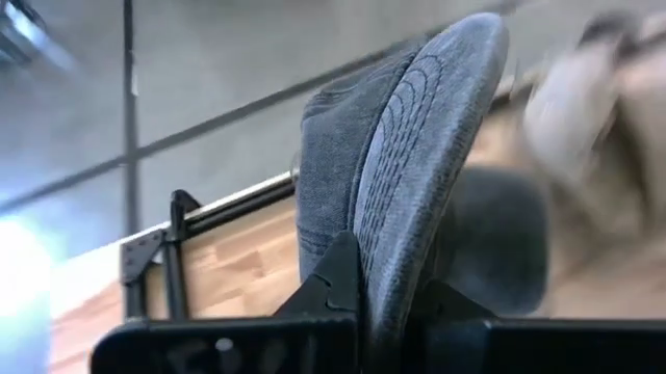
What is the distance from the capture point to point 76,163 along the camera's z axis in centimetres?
172.0

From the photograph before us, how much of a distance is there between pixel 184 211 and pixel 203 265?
0.272 feet

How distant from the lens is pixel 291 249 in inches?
17.65

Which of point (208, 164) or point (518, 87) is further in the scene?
point (208, 164)

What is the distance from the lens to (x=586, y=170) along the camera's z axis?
316 mm

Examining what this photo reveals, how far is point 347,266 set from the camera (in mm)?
80

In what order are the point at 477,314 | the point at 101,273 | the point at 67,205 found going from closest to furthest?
the point at 477,314 < the point at 101,273 < the point at 67,205

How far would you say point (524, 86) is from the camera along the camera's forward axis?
524mm

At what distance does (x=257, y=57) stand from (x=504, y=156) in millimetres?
1818

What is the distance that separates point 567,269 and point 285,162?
4.232 ft

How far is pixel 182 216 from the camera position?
1.541 ft

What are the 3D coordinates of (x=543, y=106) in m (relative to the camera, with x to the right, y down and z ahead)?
(0.221, -0.089, 0.355)

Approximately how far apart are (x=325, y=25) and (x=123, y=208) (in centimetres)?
151.5

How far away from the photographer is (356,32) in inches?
78.07

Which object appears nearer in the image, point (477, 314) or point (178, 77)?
point (477, 314)

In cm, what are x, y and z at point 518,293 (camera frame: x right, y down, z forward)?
(15.5, 8.8, 28.4)

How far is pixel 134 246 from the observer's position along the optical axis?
45.6 cm

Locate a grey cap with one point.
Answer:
[417,124]
